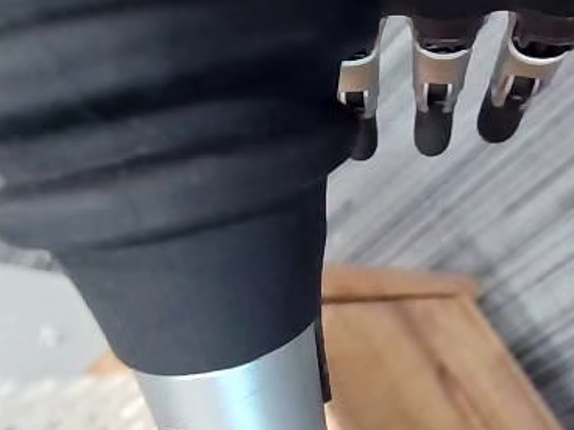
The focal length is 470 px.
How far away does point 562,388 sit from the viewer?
1.657 ft

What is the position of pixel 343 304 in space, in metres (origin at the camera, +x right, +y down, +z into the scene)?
(0.035, 0.054, 0.280)

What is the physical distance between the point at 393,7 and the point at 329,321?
0.200 meters

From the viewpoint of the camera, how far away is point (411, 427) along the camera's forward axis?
24.0 centimetres

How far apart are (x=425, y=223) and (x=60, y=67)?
0.640 m

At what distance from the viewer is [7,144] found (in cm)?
5.1

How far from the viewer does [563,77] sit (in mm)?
548

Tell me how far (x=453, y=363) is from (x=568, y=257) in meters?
0.293

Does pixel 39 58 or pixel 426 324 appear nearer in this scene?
pixel 39 58

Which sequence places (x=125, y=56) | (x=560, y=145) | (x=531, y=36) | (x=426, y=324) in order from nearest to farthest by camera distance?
(x=125, y=56) → (x=531, y=36) → (x=426, y=324) → (x=560, y=145)

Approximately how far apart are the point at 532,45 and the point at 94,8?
0.380 feet

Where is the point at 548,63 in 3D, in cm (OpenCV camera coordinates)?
(7.7, -4.5, 13.2)

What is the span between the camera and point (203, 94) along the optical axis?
47 mm

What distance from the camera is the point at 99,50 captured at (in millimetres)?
44

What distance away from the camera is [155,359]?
0.061m

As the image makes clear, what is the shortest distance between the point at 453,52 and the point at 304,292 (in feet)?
0.338

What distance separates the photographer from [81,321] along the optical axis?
0.822m

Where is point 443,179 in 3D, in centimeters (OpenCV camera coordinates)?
(21.9, -5.0, 63.6)

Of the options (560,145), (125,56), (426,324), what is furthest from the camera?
(560,145)

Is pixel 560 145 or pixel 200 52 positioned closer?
pixel 200 52

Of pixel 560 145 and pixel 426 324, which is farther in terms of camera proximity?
pixel 560 145

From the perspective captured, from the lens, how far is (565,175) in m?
0.533

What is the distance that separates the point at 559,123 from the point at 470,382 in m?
0.377
